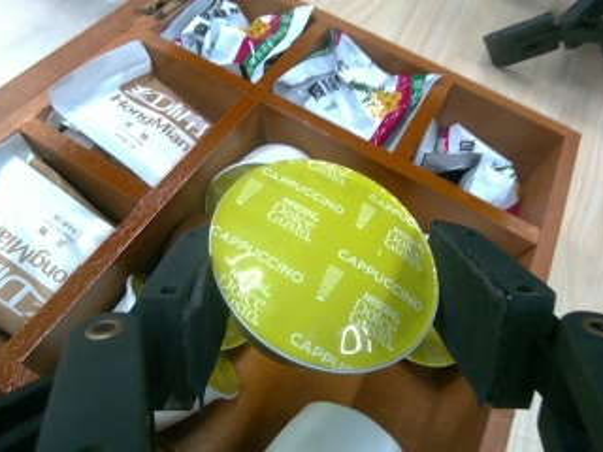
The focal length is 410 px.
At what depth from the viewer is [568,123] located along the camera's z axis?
0.858 feet

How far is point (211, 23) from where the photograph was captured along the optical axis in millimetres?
194

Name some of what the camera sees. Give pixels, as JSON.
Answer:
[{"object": "capsule", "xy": [323, 258]}]

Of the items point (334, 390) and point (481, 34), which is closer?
point (334, 390)

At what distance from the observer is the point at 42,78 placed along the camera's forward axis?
0.159 m

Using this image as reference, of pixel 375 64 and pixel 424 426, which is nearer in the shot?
pixel 424 426

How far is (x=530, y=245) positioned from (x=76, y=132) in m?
0.173

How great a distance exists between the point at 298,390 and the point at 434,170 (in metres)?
0.102

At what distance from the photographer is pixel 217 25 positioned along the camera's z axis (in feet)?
0.636

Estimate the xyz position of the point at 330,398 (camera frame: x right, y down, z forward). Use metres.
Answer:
(0.011, 0.067, 0.159)

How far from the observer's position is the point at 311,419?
0.125 meters

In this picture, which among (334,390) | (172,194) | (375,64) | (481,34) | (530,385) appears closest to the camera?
(530,385)

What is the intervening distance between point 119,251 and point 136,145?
0.161 ft

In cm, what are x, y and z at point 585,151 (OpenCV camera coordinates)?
(17.1, -4.5, 25.1)

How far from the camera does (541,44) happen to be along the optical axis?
0.833 feet

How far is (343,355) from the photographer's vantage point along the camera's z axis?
0.079 metres

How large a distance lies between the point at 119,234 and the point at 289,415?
0.091 meters

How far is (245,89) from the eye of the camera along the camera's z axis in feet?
0.548
